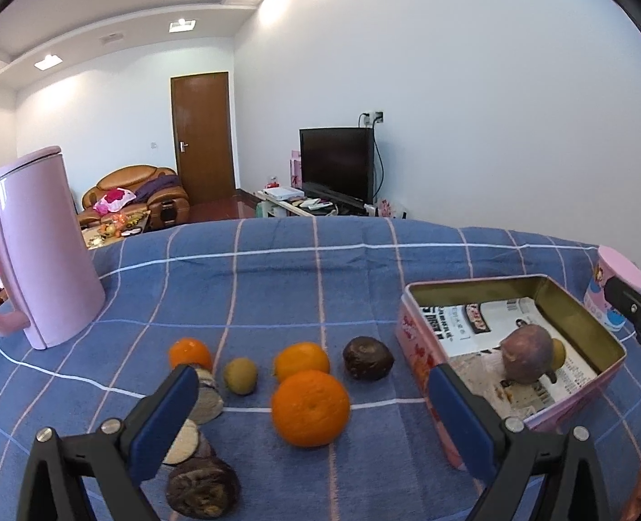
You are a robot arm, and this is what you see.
Prompt: Give me the depth of point (346, 368).
Response: 0.194 m

Prompt: Point (279, 170) — depth?
Response: 2.807 m

Prompt: How far off is point (279, 170) from point (329, 499)?
Response: 2.942 m

Prompt: the depth at point (485, 184)?
Response: 1.047 m

